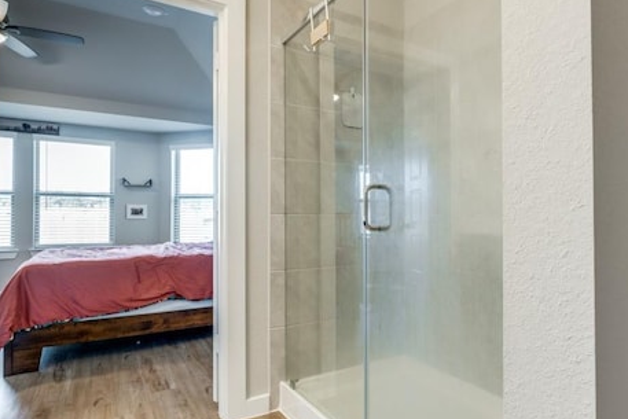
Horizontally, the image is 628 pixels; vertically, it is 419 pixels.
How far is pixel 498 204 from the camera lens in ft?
5.69

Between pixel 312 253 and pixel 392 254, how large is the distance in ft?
1.59

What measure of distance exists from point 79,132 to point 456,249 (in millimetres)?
5689

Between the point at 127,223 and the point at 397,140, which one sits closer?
the point at 397,140

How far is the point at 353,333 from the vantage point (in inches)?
84.8

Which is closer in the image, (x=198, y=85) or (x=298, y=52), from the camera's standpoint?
(x=298, y=52)

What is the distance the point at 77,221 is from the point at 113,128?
1.36 metres

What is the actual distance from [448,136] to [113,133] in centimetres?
545

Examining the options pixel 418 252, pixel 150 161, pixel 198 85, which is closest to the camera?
pixel 418 252

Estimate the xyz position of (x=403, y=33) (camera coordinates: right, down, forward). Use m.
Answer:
(0.50, -0.97, 2.13)

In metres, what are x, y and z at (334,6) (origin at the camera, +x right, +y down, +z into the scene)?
(0.11, -1.05, 2.01)

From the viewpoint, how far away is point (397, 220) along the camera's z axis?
200 cm

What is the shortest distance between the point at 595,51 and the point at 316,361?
2.06 m

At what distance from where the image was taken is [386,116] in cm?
206

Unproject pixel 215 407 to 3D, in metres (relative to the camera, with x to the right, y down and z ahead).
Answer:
(-0.50, 1.04, 2.31)

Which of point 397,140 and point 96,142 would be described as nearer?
point 397,140

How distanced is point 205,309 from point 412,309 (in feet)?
6.65

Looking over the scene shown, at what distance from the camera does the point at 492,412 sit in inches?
66.1

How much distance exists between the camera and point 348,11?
1995 millimetres

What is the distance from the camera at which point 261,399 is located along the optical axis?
2195 mm

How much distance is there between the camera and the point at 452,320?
6.49 feet

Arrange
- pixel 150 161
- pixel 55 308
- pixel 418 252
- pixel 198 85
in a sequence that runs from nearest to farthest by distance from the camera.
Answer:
pixel 418 252 < pixel 55 308 < pixel 198 85 < pixel 150 161

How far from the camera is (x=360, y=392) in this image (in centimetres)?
192
